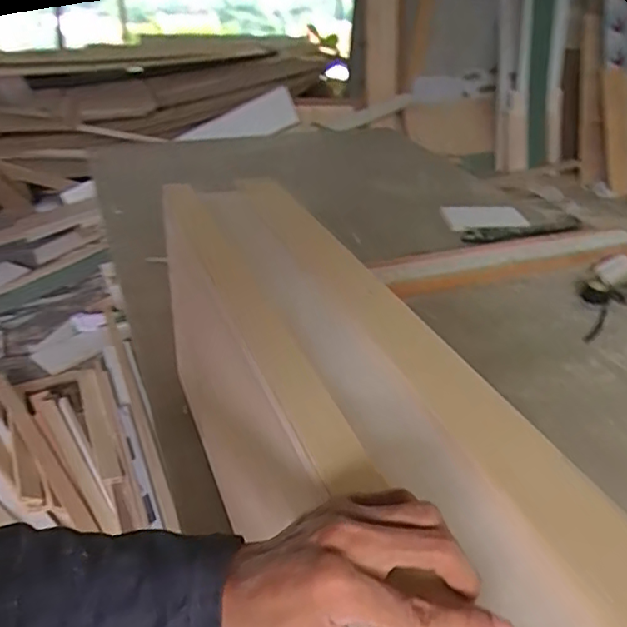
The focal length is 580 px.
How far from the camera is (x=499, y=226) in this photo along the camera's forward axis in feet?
4.904

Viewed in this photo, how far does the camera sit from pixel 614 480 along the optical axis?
33.31 inches

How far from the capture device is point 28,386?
2049 millimetres

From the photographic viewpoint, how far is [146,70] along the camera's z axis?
92.36 inches

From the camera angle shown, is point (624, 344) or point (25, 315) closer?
point (624, 344)

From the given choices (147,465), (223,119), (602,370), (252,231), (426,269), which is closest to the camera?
(252,231)

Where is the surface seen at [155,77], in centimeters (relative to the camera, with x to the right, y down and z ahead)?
(-65.1, -97.3, 240.0)

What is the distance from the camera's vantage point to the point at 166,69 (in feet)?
7.781

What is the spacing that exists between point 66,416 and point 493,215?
4.612ft

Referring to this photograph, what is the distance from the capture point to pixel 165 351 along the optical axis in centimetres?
132.5

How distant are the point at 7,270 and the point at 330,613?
2.617 m

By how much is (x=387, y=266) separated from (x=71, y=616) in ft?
3.420

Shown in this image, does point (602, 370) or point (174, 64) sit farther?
point (174, 64)

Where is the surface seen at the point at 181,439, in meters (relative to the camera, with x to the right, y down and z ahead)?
(-0.197, 0.187, 0.868)

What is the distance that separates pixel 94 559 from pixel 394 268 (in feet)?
3.351

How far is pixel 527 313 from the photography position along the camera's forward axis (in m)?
1.179

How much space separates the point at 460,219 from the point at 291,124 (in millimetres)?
1610

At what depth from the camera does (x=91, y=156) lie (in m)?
2.561

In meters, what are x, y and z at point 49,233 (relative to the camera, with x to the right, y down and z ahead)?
(-1.223, -0.371, 2.702)

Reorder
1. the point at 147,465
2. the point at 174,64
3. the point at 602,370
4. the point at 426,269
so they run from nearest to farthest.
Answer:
the point at 602,370 → the point at 426,269 → the point at 147,465 → the point at 174,64

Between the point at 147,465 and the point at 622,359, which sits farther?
the point at 147,465

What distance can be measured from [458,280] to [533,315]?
18.2cm

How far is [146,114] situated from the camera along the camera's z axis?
8.664 feet
